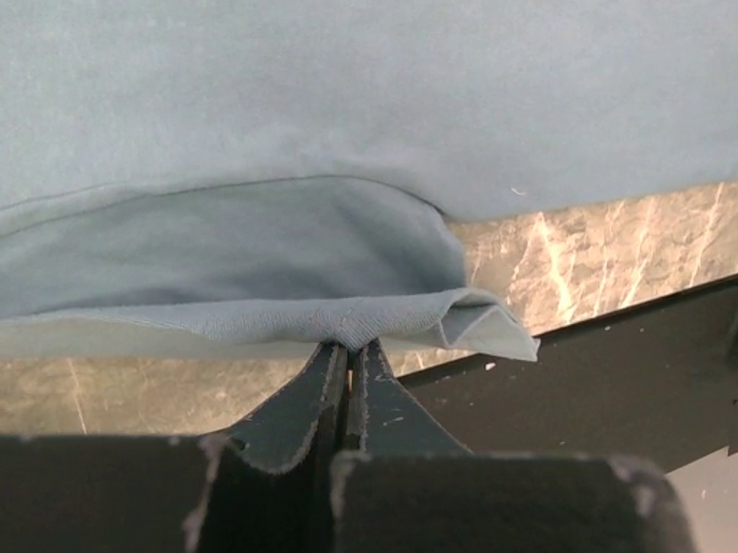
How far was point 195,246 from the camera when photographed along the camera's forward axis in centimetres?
23.2

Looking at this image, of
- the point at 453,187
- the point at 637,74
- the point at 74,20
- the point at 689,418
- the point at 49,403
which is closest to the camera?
the point at 74,20

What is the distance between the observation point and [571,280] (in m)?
0.307

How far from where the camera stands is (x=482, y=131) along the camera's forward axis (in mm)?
267

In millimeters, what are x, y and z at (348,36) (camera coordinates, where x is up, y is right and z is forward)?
(101, -9, 236)

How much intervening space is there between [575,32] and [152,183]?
0.212m

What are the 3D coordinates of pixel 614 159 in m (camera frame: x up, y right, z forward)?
(0.063, 0.131, 0.298)

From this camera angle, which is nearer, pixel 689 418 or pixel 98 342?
pixel 98 342

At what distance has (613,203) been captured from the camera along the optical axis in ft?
1.003

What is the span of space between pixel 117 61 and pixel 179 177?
47 millimetres

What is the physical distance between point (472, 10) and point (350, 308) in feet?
0.547

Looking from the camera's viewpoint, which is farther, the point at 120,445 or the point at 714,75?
the point at 714,75

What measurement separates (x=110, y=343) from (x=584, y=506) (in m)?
0.214

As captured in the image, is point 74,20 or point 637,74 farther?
point 637,74

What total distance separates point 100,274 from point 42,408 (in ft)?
0.193

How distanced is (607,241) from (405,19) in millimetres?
163

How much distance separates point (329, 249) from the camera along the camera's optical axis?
0.249 m

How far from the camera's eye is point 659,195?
317mm

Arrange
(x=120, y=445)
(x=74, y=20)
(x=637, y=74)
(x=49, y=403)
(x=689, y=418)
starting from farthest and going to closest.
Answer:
(x=689, y=418) → (x=637, y=74) → (x=49, y=403) → (x=74, y=20) → (x=120, y=445)

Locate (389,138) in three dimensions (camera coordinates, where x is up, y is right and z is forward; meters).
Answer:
(0.061, 0.009, 0.252)

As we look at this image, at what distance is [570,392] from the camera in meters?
0.318

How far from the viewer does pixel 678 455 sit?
363mm

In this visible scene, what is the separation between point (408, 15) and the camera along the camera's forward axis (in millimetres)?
243
